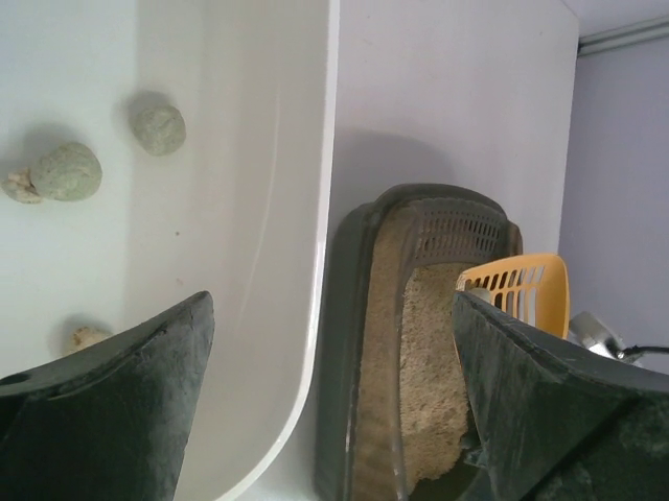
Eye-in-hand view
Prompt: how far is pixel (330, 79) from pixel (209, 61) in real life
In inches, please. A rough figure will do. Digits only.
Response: 4

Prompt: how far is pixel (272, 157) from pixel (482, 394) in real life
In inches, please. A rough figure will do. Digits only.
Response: 8

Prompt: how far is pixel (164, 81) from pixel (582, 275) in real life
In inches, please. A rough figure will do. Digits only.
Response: 33

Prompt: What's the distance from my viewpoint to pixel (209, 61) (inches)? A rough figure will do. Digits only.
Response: 11

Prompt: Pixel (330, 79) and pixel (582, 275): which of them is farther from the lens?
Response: pixel (582, 275)

